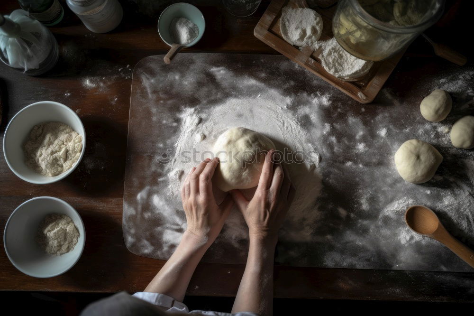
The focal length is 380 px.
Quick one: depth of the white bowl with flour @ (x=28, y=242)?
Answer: about 27.2 in
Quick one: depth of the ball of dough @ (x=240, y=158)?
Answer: about 26.6 in
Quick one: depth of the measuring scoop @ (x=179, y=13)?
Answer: about 29.3 in
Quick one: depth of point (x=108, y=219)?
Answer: about 28.6 in
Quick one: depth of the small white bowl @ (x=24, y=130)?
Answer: about 28.0 in
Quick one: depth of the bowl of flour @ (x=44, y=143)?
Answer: about 28.0 in
